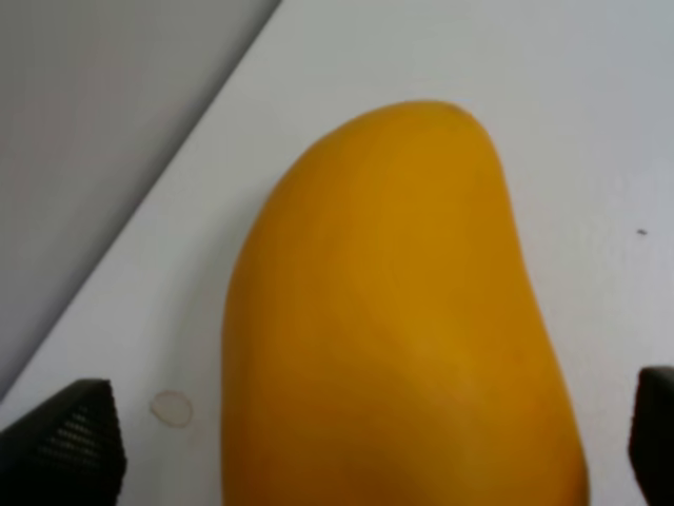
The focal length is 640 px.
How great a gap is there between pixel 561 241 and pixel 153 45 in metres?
0.111

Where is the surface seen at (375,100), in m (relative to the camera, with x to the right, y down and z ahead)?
(0.010, -0.038, 0.163)

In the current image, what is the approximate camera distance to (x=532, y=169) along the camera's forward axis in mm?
154

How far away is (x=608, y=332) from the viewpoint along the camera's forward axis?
144mm

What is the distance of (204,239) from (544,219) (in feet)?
0.267

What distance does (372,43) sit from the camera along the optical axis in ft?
0.537

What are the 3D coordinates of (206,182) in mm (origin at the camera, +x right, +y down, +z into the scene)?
(-32, -16, 159)

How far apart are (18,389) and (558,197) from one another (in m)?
0.135

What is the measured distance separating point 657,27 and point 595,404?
92 millimetres

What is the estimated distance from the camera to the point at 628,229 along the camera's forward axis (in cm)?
14.8

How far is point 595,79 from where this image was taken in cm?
15.6

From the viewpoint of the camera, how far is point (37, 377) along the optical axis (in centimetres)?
15.2

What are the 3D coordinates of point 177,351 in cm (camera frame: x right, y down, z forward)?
(-3.7, 2.4, 15.1)

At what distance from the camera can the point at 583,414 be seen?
0.468 feet

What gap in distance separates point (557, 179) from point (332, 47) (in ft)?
0.213

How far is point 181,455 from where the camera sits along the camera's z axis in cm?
14.6

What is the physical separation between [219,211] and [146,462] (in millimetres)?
60

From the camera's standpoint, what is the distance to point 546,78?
0.157m
